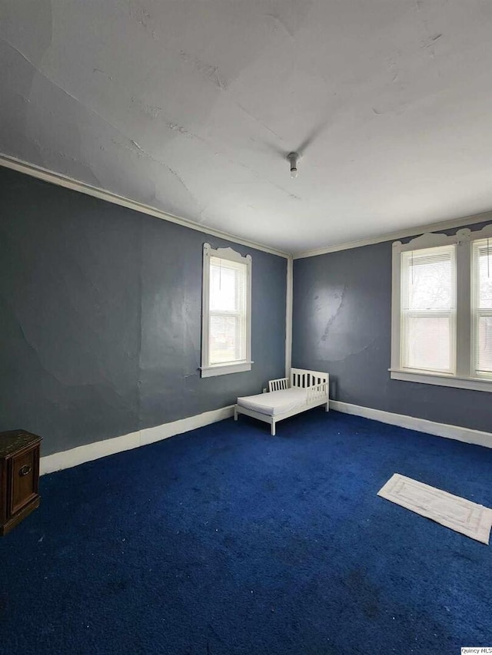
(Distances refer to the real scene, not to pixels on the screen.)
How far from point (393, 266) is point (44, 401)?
4.23 meters

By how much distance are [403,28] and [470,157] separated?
138cm

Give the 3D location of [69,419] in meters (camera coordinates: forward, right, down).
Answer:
(2.62, -1.61, 0.84)

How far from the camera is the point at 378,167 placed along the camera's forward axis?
7.55 feet

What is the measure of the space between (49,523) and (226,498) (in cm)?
117

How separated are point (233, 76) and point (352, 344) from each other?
357 centimetres

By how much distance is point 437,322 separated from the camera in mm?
3533

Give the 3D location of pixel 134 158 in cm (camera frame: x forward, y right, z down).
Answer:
(221, -86, -131)

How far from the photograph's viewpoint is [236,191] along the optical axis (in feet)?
8.95

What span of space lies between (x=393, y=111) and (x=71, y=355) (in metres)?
3.07

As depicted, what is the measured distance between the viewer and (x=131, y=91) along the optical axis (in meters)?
1.58

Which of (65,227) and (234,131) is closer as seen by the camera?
(234,131)

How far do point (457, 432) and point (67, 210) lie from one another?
4732 mm

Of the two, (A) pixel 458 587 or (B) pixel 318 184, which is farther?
(B) pixel 318 184

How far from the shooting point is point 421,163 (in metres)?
2.24

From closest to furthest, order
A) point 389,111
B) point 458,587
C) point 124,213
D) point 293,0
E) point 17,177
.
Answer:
point 293,0 < point 458,587 < point 389,111 < point 17,177 < point 124,213

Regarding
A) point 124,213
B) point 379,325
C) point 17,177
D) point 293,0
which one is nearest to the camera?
point 293,0

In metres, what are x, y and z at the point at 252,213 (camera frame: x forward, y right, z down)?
(3.27, 0.07, -1.30)

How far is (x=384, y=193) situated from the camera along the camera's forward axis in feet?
9.02

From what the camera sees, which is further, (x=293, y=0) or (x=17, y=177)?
(x=17, y=177)

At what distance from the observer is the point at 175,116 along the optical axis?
5.77 ft

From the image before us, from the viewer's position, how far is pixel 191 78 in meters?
1.49

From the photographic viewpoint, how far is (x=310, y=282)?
474cm
